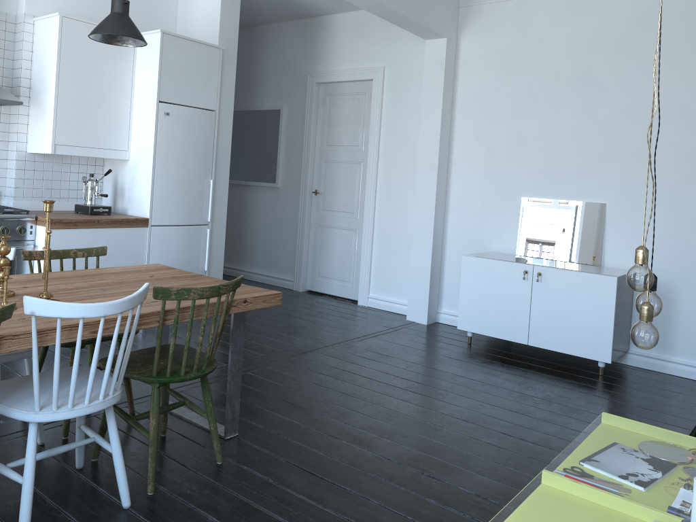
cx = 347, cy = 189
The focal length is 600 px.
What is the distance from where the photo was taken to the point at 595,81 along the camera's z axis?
4872mm

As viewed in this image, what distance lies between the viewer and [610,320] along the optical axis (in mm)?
4221

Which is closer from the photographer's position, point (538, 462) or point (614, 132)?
point (538, 462)

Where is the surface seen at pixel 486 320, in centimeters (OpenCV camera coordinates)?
(111, 105, 479)

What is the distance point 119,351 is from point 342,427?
1389 mm

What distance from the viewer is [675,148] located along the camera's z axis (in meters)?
4.50

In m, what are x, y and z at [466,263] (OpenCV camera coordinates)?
(0.97, 0.60, 4.91)

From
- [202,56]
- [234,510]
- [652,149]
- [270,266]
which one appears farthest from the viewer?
[270,266]

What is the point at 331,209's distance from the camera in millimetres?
6592

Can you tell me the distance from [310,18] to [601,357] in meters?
4.61

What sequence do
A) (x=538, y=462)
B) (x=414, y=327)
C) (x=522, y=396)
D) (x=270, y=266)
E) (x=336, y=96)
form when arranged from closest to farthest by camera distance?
(x=538, y=462) < (x=522, y=396) < (x=414, y=327) < (x=336, y=96) < (x=270, y=266)

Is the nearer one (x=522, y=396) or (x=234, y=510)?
(x=234, y=510)

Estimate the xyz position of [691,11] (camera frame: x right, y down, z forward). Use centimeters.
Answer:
(256, -132, 446)

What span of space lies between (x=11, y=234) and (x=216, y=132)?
1.80 meters

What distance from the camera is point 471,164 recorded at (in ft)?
18.1

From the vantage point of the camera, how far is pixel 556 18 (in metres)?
5.08

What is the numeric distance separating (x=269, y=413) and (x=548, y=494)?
6.22 m

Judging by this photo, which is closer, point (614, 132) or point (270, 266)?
point (614, 132)

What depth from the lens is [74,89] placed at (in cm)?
453

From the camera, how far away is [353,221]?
21.0 feet

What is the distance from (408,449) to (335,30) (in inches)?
188

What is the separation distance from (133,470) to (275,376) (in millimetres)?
1376

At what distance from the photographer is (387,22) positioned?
242 inches
